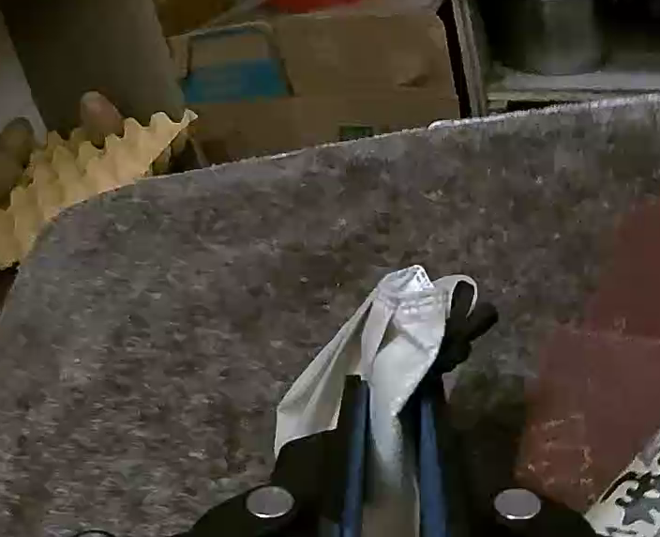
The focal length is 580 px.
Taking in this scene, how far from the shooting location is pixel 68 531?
199 millimetres

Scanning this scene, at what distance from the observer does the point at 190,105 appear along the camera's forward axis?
72.9 centimetres

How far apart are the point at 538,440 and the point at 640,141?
0.745ft

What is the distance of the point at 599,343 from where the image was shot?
150mm

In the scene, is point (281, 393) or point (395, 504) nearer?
point (395, 504)

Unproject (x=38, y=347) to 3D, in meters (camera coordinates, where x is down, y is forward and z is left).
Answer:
(0.045, 0.295, 0.165)

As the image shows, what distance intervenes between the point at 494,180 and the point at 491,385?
0.132 m

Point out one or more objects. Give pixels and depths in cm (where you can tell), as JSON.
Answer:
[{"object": "egg tray", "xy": [54, 189], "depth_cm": 62.7}, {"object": "grey table", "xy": [167, 329], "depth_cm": 27.9}, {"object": "maroon packet", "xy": [636, 329]}, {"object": "white-grey wrapper", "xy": [397, 348], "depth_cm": 11.5}]

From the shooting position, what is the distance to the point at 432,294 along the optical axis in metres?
0.123

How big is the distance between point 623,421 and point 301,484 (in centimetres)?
9.7

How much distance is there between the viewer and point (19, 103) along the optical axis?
75.0 cm

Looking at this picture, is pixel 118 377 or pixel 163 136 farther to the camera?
pixel 163 136

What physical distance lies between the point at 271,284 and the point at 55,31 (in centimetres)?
62.6

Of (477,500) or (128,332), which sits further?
(128,332)

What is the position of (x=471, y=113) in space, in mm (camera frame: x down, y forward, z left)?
(-210, 746, -188)

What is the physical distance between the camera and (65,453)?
0.231 meters

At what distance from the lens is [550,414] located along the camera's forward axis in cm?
15.0

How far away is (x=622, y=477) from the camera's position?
0.117 m
